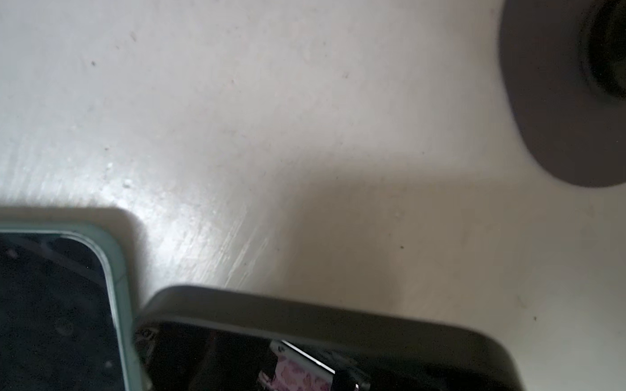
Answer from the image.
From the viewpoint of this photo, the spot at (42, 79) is 9 cm away.
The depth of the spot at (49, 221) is 10 cm.
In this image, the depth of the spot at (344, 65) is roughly 9 cm.
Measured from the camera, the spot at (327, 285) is 11 cm away.
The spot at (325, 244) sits 11 cm from the camera.
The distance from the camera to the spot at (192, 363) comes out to 6 cm.
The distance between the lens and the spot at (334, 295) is 11 cm.
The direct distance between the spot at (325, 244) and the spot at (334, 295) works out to 2 cm.
